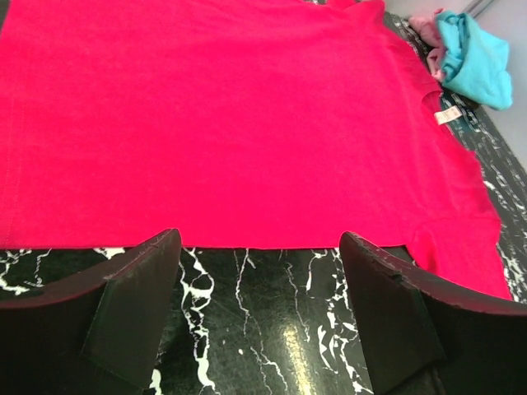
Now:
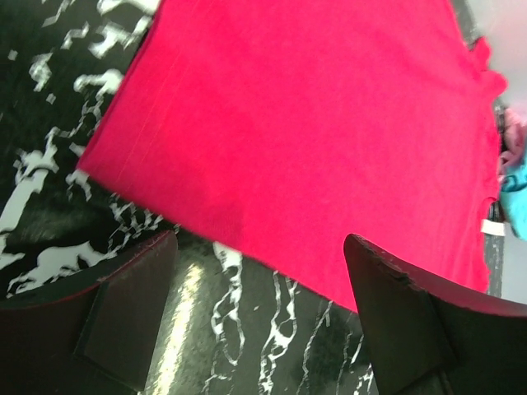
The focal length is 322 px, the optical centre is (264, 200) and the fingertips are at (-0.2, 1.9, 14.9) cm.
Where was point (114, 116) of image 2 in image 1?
out of view
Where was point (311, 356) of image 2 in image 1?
[246, 297]
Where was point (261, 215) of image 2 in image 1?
[137, 214]
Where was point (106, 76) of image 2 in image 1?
out of view
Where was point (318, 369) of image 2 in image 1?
[262, 305]
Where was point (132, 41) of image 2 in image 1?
out of view
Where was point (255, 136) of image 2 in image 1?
[105, 168]
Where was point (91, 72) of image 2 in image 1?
out of view
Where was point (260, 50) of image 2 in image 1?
[82, 115]
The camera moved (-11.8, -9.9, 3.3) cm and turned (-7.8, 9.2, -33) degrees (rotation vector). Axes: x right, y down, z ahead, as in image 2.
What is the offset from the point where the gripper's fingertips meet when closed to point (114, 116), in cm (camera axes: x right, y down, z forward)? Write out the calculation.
Match in image 1: out of view, so can't triangulate
Estimated depth ≈ 14.0 cm
Right of the camera = (x - centre x) * depth / focal length = (114 - 264) * 14.0 / 322 = -6.5 cm
Down from the camera = (y - centre y) * depth / focal length = (116 - 200) * 14.0 / 322 = -3.7 cm
From the fingertips = (right, down, depth) - fingertips = (-6.5, -3.7, 14.0) - (-0.2, 1.9, 14.9) = (-6.3, -5.6, -0.9) cm
Would closing now pinch that exact spot? no
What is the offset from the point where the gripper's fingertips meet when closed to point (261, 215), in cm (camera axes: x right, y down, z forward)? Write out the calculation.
Match in image 1: (137, 214)
Lens distortion: small
Without the rotation = (137, 214) rotated by (7.8, -9.2, 33) degrees = (100, 77)
Shift in x = 100 - 261 = -161 px
Pixels from centre = 100 - 264 = -164 px
Depth = (focal length * move right - pixels from centre * move ahead) / shift = (322 * (-11.8) - (-164) * 3.3) / (-161) = (-3799.6 - (-541.2)) / (-161) = -3258.4 / (-161) = 20.2 cm
Right of the camera = (x - centre x) * depth / focal length = (261 - 264) * 20.2 / 322 = -0.2 cm
Down from the camera = (y - centre y) * depth / focal length = (215 - 200) * 20.2 / 322 = 0.9 cm
From the fingertips = (right, down, depth) - fingertips = (-0.2, 0.9, 20.2) - (-0.2, 1.9, 14.9) = (0.0, -1.0, 5.3) cm
Would closing now pinch that exact spot? no
